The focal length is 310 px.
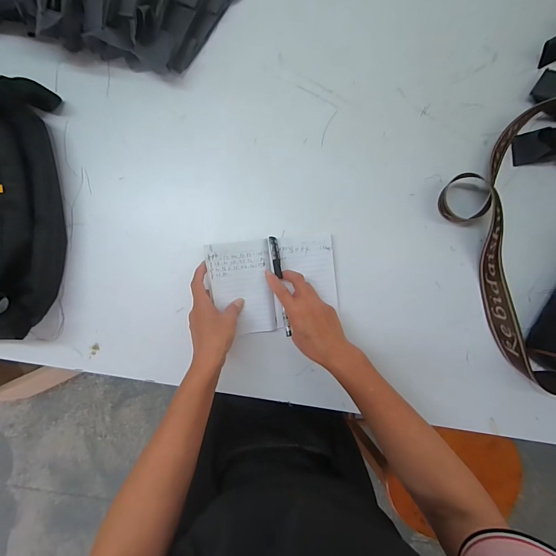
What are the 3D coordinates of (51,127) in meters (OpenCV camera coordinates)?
(-0.339, -0.225, 0.461)

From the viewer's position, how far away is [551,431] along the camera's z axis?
1.600ft

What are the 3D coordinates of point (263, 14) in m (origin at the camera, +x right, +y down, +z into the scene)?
(-0.023, -0.399, 0.467)

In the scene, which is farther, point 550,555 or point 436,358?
point 436,358

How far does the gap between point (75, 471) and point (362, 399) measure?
1.614 metres

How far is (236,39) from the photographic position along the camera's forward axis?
1.528ft

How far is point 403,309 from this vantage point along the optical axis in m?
0.496

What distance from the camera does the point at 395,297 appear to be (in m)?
0.496

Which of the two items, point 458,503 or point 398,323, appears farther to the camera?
point 398,323

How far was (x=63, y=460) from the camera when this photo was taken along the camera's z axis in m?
1.395

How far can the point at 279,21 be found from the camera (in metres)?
0.469

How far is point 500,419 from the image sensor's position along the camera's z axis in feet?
1.599

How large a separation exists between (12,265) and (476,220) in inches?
26.17

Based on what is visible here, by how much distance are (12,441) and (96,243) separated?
151.3 centimetres

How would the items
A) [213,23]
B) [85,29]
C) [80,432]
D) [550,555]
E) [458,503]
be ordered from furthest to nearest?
1. [80,432]
2. [213,23]
3. [85,29]
4. [458,503]
5. [550,555]

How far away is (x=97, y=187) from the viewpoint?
47.2 centimetres

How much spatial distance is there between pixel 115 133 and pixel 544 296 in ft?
2.310

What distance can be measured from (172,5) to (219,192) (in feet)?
0.834

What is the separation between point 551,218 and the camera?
49.3 centimetres

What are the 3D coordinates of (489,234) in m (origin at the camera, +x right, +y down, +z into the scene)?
(0.310, -0.064, 0.453)

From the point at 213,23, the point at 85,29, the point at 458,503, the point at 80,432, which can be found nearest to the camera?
the point at 458,503

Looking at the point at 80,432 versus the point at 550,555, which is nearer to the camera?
the point at 550,555

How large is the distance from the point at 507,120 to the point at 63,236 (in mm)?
690
